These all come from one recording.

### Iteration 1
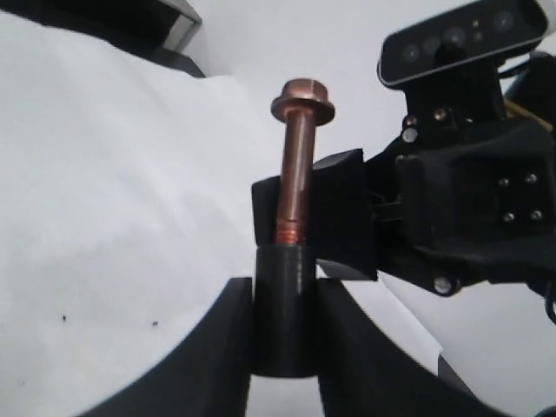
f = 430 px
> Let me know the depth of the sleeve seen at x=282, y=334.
About 9.9cm

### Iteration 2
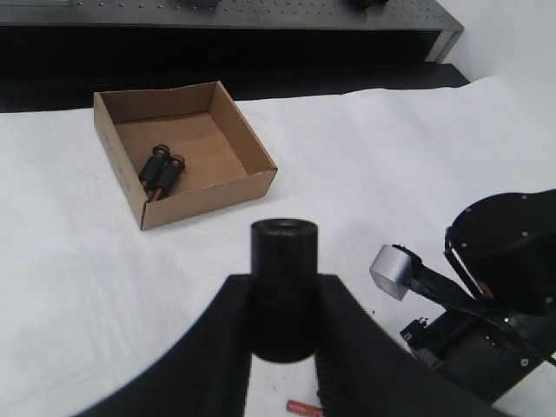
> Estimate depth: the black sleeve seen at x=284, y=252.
About 10.6cm
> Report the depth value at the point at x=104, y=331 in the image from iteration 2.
About 35.6cm
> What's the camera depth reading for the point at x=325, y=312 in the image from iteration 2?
About 9.6cm

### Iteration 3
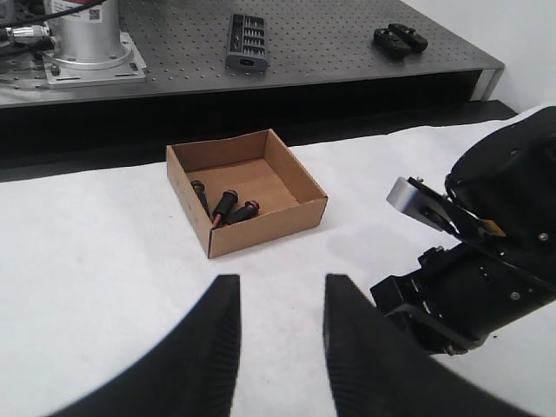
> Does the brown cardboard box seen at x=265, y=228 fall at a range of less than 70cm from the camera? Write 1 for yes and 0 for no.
1
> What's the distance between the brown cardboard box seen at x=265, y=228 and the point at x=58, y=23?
About 38.3cm
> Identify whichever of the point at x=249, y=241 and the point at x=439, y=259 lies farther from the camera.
The point at x=249, y=241
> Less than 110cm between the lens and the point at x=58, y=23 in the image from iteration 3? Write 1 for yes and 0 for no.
1
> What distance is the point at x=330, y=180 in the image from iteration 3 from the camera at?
About 60.3cm

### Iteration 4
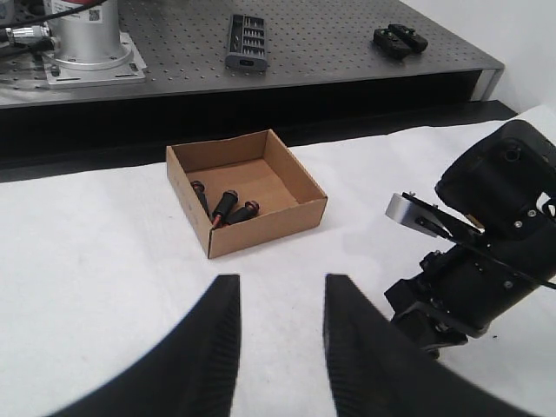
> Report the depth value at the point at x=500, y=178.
About 29.9cm

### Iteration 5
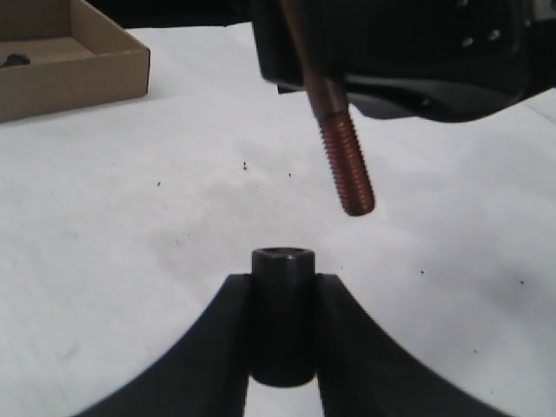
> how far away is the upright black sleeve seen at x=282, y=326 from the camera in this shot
About 10.5cm

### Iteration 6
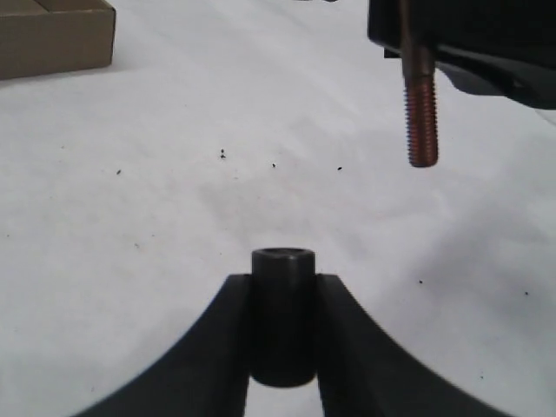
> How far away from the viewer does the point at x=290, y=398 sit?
About 21.2cm
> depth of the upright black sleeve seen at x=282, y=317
About 10.3cm
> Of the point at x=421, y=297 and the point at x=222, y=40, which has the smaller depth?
The point at x=421, y=297
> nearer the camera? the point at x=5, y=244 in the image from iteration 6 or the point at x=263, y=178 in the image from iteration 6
The point at x=5, y=244 in the image from iteration 6
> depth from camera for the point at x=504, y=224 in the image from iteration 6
About 38.8cm
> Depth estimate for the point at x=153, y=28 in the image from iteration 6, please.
About 46.9cm
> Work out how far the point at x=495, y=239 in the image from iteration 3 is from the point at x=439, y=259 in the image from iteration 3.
About 4.2cm
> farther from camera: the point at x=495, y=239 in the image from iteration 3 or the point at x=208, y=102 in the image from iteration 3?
The point at x=208, y=102 in the image from iteration 3
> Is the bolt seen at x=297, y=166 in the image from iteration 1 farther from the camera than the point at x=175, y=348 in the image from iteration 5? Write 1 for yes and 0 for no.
1
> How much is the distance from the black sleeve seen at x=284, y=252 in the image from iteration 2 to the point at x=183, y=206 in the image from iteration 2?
About 33.2cm
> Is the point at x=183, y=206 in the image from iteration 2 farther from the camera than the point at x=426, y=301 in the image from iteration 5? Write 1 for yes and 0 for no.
1
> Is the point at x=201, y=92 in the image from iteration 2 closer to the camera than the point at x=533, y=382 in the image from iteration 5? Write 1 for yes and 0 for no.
0
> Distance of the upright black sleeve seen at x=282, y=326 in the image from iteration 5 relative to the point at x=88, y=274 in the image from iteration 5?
About 19.6cm
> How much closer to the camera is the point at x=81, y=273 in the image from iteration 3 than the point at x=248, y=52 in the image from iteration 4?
26.0cm
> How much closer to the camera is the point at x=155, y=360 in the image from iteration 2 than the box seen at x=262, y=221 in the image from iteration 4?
11.1cm
